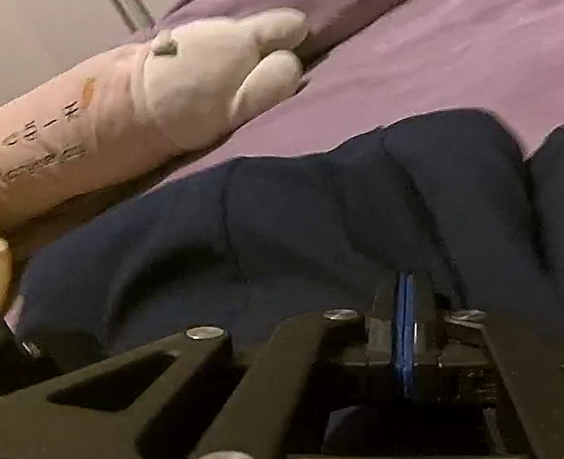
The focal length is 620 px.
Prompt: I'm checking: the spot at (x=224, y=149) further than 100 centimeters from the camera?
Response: No

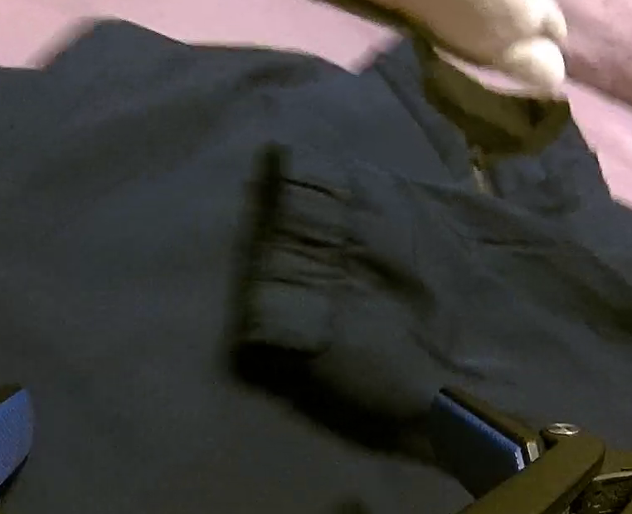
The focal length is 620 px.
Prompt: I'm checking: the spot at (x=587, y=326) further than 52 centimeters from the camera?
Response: No

